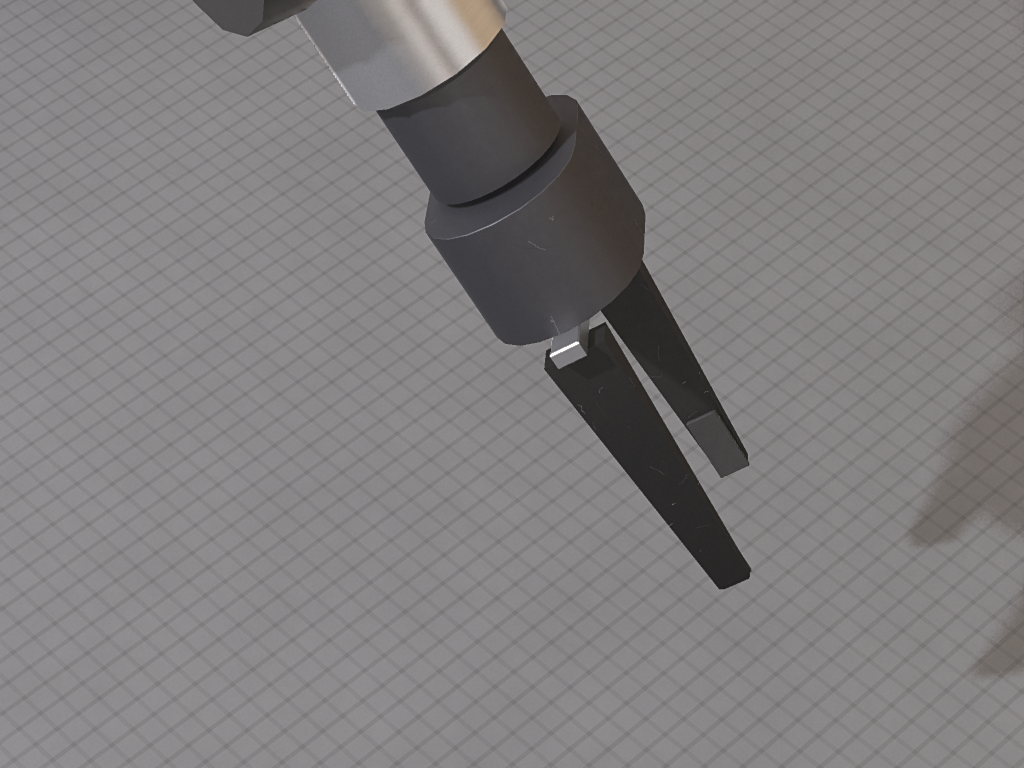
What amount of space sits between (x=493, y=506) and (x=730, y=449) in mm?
126

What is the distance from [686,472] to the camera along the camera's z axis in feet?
2.991

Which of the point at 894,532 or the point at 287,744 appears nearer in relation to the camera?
the point at 287,744

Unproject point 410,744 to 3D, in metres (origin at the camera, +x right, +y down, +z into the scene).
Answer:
(-0.036, 0.129, 1.007)

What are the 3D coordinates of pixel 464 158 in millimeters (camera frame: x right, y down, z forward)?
(-15, -70, 876)

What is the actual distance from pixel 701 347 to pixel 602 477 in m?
0.081

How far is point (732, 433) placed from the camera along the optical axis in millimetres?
990

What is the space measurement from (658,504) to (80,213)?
37.7 centimetres

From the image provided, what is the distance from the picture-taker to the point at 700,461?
109.7 cm

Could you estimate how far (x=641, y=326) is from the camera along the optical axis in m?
0.970

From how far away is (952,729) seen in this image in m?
1.010

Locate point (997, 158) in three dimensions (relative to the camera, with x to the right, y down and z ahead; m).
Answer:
(0.210, -0.098, 1.215)

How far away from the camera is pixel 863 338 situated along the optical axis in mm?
1142

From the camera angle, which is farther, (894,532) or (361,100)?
(894,532)

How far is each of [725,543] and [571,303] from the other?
0.104 m

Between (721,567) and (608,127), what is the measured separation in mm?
344

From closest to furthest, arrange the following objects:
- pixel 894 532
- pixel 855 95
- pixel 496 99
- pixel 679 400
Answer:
1. pixel 496 99
2. pixel 679 400
3. pixel 894 532
4. pixel 855 95

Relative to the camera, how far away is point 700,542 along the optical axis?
928 millimetres

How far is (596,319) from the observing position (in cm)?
115.0

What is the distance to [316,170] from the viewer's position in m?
1.212

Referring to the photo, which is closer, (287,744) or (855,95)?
(287,744)

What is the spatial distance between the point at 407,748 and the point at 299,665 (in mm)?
55

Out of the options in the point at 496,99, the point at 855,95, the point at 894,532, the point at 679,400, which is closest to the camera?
the point at 496,99
